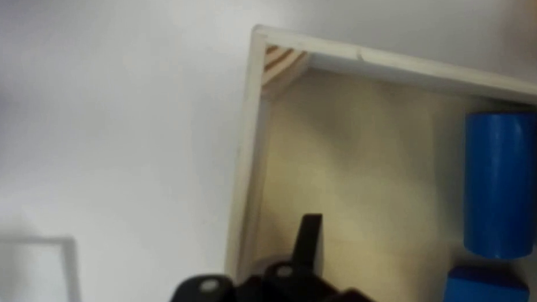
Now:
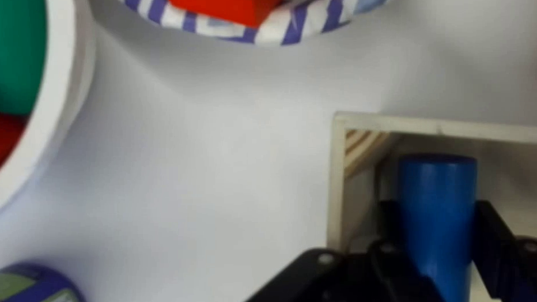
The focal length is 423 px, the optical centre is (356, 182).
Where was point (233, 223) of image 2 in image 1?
[175, 102]
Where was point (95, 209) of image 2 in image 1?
[19, 46]
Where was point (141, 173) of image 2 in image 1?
[84, 21]
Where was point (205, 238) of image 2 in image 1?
[140, 110]
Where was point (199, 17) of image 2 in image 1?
out of view
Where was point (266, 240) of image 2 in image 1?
[206, 128]
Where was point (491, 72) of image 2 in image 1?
[464, 20]
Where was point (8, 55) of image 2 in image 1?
out of view
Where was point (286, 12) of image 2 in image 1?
out of view
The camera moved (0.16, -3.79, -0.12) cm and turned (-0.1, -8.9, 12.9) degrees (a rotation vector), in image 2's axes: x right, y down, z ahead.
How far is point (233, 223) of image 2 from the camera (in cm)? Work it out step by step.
In image 1: (175, 102)
Lens distortion: small
Without the rotation = (175, 102) rotated by (0.1, 8.9, -12.9) degrees = (236, 139)
Parallax in y = 139 - 223 = -84 px
Pixels from centre = 139 - 182 = -43 px
Depth = (focal length × move down - pixels from centre × move ahead) / parallax = (423 × (-3.79) - (-43) × (-0.12)) / (-84) = (-1603.17 - 5.16) / (-84) = -1608.33 / (-84) = 19.1 cm
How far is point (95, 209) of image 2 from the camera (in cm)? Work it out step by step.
In image 1: (19, 46)
Lens distortion: small
Without the rotation = (19, 46) rotated by (0.1, 8.9, -12.9) degrees = (96, 123)
Parallax in y = 123 - 209 = -86 px
Pixels from centre = 123 - 182 = -59 px
Depth = (focal length × move down - pixels from centre × move ahead) / parallax = (423 × (-3.79) - (-59) × (-0.12)) / (-86) = (-1603.17 - 7.08) / (-86) = -1610.25 / (-86) = 18.7 cm
